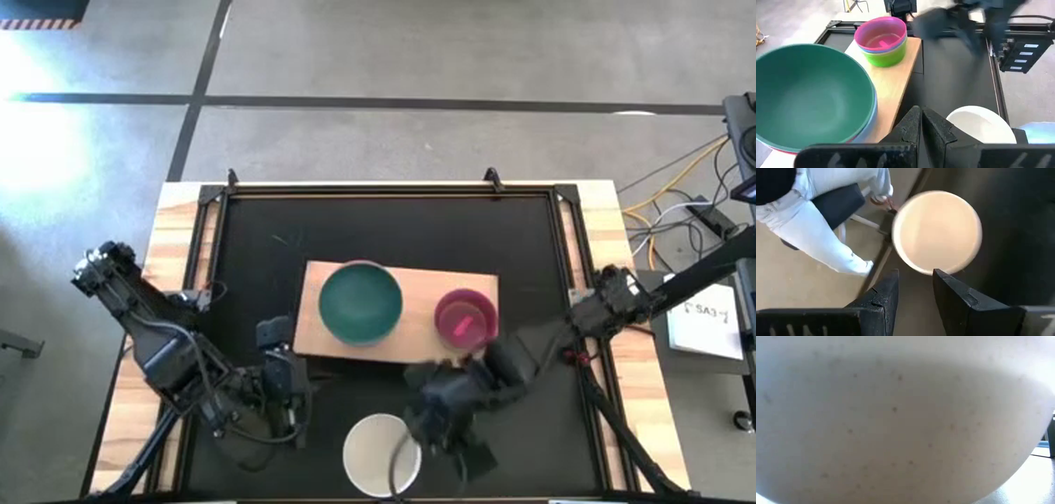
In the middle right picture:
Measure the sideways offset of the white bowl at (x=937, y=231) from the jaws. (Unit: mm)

My estimate is 58 mm to the right.

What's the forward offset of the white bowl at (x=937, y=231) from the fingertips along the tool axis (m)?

Estimated 0.222 m.

